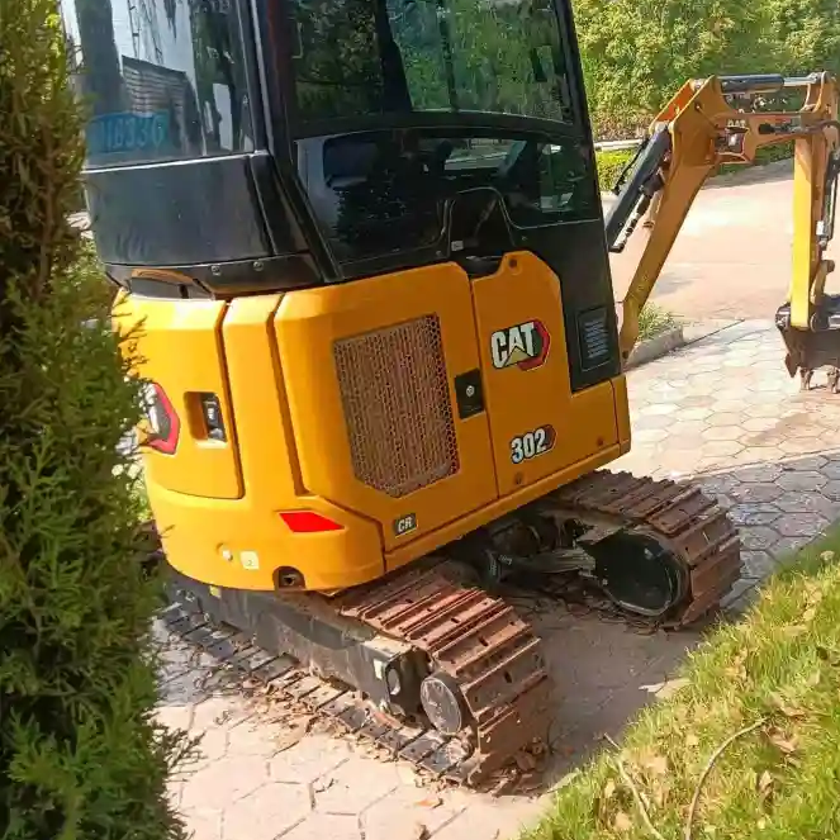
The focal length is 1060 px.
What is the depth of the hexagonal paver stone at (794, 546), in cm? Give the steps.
Edges: (767, 550), (815, 536)
Physical size ≈ 26.2 cm
Size in the image = sqrt((815 - 767)^2 + (550 - 536)^2) = 50 px
Distance from the camera = focal length * physical size / size in the image = 1060 * 26.2 / 50 = 555.4 cm
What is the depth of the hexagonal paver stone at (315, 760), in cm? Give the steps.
Edges: (266, 757), (354, 757)
Physical size ≈ 34.1 cm
Size in the image = 354 - 266 = 88 px
Distance from the camera = focal length * physical size / size in the image = 1060 * 34.1 / 88 = 410.8 cm
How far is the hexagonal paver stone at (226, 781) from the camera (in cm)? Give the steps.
Edges: (172, 785), (261, 785)
Physical size ≈ 33.9 cm
Size in the image = 261 - 172 = 89 px
Distance from the camera = focal length * physical size / size in the image = 1060 * 33.9 / 89 = 403.8 cm
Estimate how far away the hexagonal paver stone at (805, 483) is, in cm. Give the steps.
Edges: (778, 480), (833, 480)
Physical size ≈ 33.2 cm
Size in the image = 833 - 778 = 55 px
Distance from the camera = focal length * physical size / size in the image = 1060 * 33.2 / 55 = 639.9 cm
